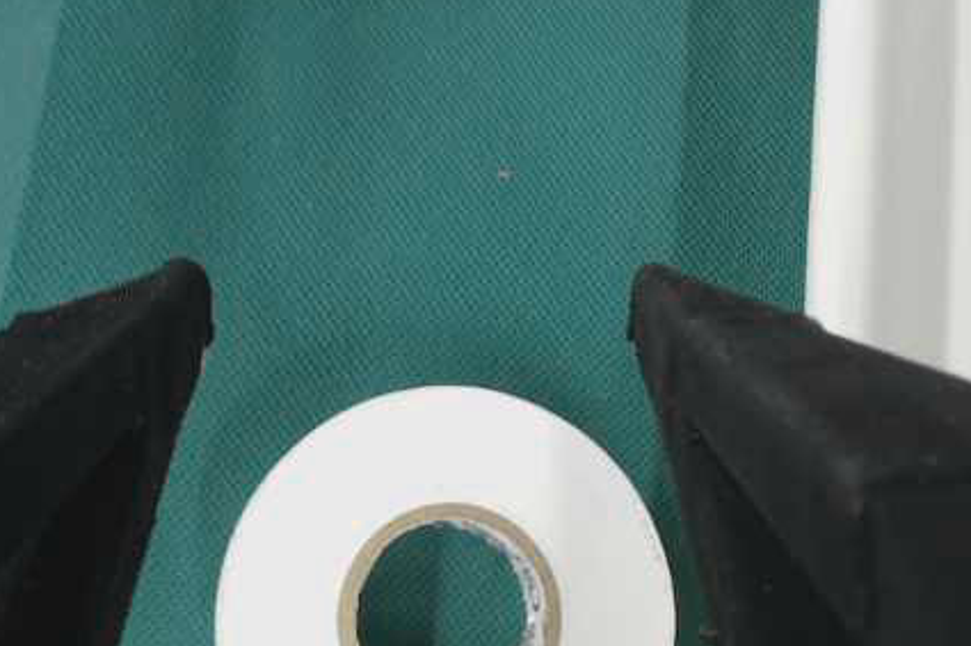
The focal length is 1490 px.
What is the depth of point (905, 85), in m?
0.291
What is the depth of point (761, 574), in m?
0.124
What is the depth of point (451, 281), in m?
0.274
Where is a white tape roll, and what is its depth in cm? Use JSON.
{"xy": [469, 457], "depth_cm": 24.8}
